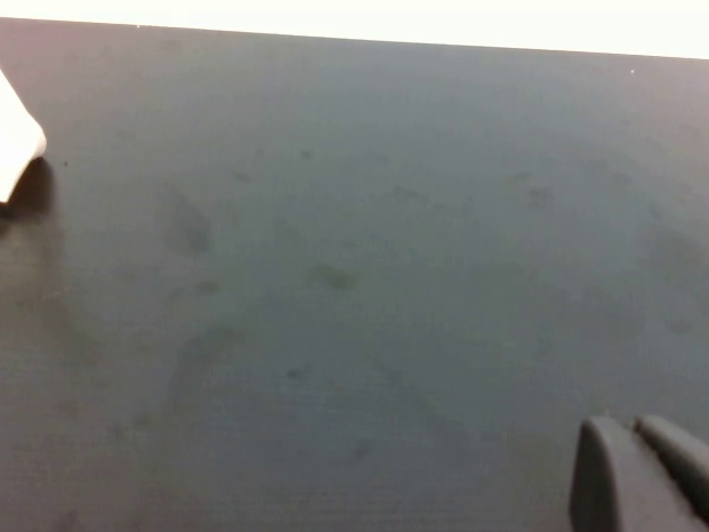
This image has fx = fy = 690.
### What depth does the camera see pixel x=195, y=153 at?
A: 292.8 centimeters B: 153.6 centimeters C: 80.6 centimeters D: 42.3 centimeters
D

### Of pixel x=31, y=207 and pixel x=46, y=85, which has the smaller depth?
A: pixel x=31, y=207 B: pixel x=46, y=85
A

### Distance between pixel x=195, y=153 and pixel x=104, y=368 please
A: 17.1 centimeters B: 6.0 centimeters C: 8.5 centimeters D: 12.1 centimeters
A

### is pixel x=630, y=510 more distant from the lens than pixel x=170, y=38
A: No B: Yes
A

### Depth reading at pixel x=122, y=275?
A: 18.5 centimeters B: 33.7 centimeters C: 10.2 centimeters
B

